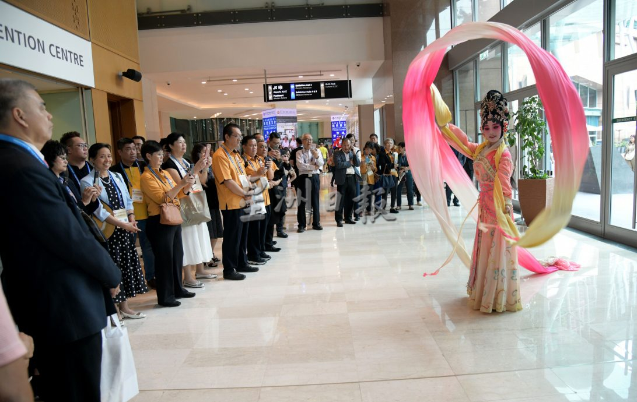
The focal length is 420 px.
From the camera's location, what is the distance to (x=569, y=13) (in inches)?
241

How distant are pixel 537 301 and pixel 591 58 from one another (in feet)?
14.0

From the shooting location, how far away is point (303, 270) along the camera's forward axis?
4.78 metres

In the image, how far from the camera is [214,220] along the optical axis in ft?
17.1

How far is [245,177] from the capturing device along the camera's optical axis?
15.0ft

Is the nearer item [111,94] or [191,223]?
[191,223]

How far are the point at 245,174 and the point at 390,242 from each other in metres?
2.42

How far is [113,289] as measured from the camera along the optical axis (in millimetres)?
1642

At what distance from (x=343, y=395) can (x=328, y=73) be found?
37.7 ft

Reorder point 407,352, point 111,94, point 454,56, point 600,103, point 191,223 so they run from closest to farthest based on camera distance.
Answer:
point 407,352 → point 191,223 → point 600,103 → point 111,94 → point 454,56

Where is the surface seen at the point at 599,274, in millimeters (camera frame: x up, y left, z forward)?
(-713, -2743, 4055)

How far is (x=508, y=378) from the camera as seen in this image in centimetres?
232

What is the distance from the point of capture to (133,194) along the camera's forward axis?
12.6 feet

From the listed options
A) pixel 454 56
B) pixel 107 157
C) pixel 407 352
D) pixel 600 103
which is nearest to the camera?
pixel 407 352

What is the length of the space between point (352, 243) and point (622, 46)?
168 inches

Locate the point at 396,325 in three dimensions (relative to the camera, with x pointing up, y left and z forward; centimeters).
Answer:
(-93, -58, 312)

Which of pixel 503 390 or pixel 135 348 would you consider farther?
pixel 135 348

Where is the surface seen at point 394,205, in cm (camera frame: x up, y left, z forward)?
(-11, -161, 884)

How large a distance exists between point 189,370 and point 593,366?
7.91 ft

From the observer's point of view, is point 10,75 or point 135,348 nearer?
point 135,348

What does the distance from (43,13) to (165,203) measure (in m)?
3.65

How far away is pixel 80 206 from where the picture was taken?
2.63 m

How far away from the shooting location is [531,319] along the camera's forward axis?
3.10 meters
